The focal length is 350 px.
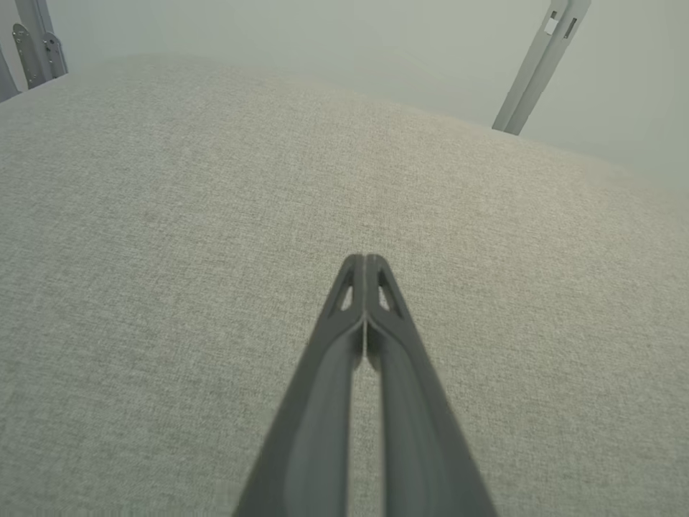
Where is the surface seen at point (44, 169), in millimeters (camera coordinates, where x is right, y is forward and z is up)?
(-197, 225, 58)

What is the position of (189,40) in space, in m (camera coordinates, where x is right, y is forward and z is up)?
(-0.323, 0.710, 0.457)

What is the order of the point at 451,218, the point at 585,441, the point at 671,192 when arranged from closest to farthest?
the point at 585,441, the point at 451,218, the point at 671,192

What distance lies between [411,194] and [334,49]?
566 mm

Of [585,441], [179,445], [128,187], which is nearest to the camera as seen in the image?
[179,445]

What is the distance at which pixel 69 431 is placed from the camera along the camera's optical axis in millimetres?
141

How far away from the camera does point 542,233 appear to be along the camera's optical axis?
272 mm

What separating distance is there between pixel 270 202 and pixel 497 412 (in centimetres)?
18.4

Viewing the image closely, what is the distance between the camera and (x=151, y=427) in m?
0.148

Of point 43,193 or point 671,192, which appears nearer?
point 43,193

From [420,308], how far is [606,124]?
81.8 cm

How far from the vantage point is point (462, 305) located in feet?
0.688

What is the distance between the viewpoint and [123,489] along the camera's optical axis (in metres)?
0.137

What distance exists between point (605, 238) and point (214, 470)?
1.075 feet

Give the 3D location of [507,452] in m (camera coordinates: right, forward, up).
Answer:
(0.079, 0.166, -0.093)

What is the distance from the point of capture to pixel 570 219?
0.972 feet

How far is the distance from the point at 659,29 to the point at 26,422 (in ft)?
3.261

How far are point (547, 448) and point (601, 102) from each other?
2.677 feet

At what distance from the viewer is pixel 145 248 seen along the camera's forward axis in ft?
0.645

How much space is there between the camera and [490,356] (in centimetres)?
19.3

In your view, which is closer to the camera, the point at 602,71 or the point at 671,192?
the point at 671,192

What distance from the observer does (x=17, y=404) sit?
141mm

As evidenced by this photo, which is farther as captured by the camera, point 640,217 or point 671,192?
point 671,192
